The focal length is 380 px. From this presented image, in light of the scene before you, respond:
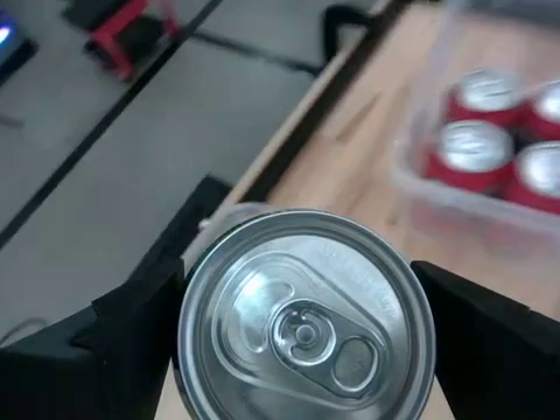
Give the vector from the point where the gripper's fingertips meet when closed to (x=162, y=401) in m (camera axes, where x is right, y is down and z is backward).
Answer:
(-0.129, 0.181, -0.278)

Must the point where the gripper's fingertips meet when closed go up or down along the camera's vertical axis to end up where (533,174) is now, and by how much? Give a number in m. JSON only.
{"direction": "up", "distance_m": 0.048}

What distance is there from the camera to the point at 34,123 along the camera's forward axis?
1.92 m

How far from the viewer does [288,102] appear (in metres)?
1.68

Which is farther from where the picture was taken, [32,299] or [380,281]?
[32,299]

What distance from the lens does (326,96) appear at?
1.742 ft

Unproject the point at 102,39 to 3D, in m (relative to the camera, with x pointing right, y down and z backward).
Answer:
(-0.794, -0.762, -1.648)

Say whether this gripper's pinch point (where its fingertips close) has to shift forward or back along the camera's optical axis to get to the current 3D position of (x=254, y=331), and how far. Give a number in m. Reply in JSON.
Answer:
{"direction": "back", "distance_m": 0.025}

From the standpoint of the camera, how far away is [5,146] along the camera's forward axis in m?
1.89

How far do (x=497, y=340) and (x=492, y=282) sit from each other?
0.37m

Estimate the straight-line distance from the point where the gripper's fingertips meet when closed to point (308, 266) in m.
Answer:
0.02

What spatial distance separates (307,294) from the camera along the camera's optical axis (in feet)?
0.29

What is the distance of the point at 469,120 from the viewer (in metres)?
0.35

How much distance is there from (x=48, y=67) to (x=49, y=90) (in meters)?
0.21

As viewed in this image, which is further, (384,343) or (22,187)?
(22,187)

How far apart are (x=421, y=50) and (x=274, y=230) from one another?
54.9 cm

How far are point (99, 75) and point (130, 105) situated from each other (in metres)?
0.34

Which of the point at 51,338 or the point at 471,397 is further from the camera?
the point at 471,397

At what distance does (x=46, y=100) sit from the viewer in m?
1.98

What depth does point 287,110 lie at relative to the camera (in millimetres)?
1654

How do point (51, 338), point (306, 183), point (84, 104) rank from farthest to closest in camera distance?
1. point (84, 104)
2. point (306, 183)
3. point (51, 338)

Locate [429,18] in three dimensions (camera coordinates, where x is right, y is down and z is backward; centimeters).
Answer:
(22.5, -28.9, -57.6)

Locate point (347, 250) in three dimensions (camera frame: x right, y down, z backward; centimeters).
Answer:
(1.7, 1.0, -9.5)

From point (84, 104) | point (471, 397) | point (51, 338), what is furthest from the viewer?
point (84, 104)

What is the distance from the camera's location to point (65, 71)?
207.0 centimetres

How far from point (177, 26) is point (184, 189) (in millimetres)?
1056

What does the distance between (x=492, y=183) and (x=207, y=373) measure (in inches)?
12.46
